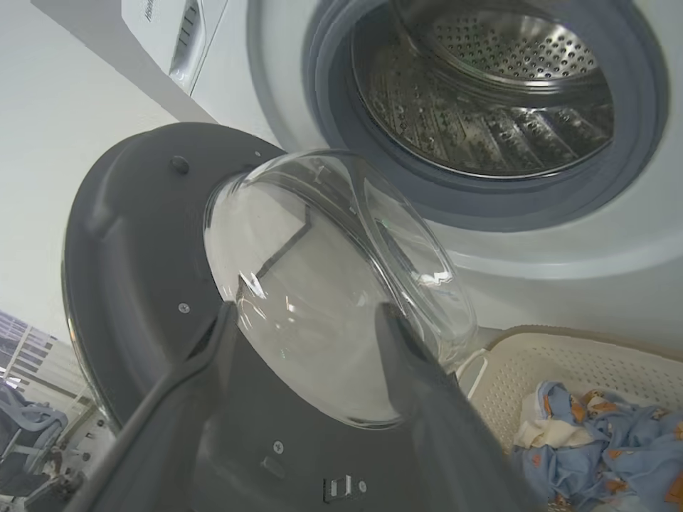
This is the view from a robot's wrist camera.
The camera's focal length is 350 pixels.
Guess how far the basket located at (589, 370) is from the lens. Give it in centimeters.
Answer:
About 52.2 centimeters.
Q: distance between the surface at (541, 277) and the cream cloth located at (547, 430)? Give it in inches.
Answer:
They're about 7.8 inches apart.
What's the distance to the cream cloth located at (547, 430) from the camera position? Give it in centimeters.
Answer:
Roughly 48.0 centimeters.
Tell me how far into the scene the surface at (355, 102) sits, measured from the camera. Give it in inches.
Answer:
Its depth is about 17.3 inches.
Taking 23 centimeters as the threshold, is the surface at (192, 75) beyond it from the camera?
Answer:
yes
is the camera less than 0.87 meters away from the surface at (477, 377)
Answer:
yes
